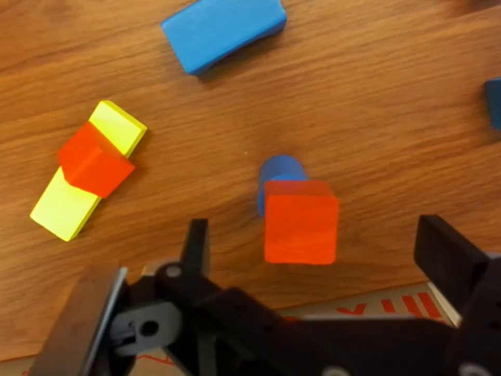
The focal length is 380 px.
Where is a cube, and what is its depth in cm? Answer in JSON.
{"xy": [300, 227], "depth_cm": 14.1}
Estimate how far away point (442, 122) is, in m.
0.222
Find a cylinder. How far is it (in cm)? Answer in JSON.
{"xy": [281, 168], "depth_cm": 19.5}
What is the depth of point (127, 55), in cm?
22.4
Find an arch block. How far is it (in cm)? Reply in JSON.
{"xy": [223, 31], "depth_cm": 19.0}
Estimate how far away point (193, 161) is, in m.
0.237
